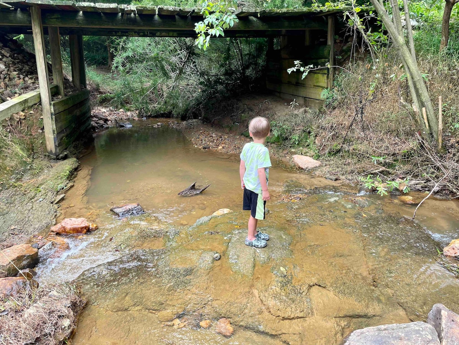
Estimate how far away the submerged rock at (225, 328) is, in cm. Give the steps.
Endpoints: (224, 317), (224, 336)
Physical span ≈ 15.3 cm
Span in pixels = 336 - 317 = 19 px
Focal length ≈ 300 px
Depth = focal length * physical span / span in pixels = 300 * 15.3 / 19 = 241.6 cm
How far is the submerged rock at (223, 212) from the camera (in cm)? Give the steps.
Endpoints: (211, 215), (229, 209)
Physical span ≈ 28.7 cm
Span in pixels = sqrt((229 - 211)^2 + (215 - 209)^2) = 19 px
Depth = focal length * physical span / span in pixels = 300 * 28.7 / 19 = 453.2 cm
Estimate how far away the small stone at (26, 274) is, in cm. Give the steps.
Endpoints: (19, 271), (36, 274)
Physical span ≈ 17.5 cm
Span in pixels = sqrt((36 - 19)^2 + (274 - 271)^2) = 17 px
Depth = focal length * physical span / span in pixels = 300 * 17.5 / 17 = 308.8 cm
